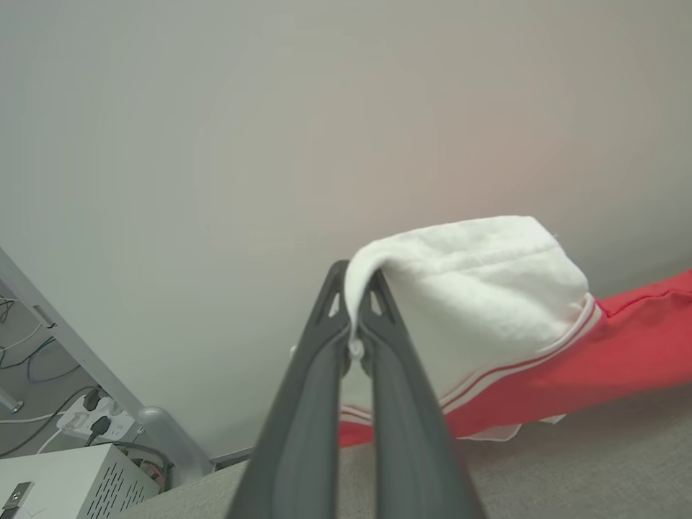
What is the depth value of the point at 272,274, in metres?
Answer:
0.406 metres
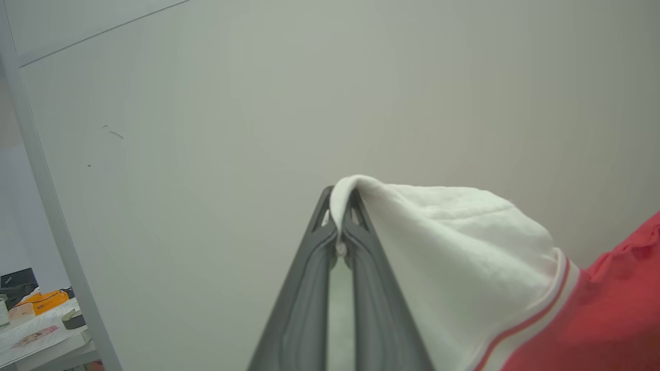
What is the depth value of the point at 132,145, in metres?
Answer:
0.347 metres
